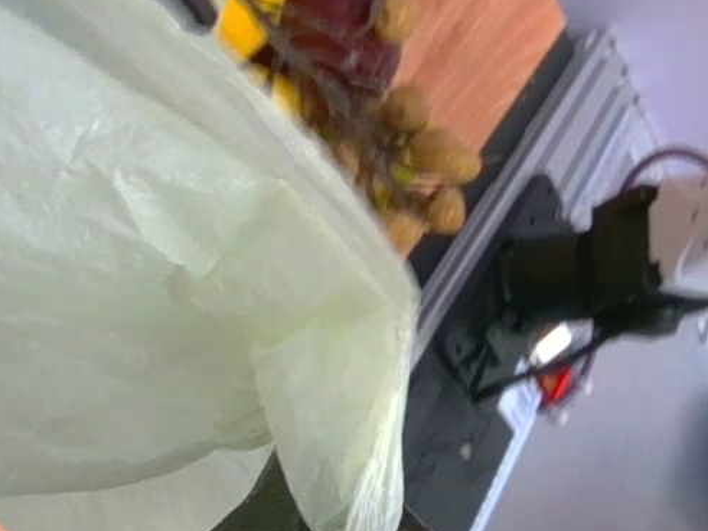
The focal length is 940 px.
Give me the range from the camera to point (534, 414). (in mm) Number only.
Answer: 664
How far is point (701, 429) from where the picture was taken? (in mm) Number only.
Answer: 892
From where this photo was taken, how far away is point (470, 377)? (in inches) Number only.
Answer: 23.6
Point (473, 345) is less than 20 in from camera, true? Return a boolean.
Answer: false
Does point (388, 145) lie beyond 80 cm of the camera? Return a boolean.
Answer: false
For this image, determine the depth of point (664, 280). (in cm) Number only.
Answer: 53.4
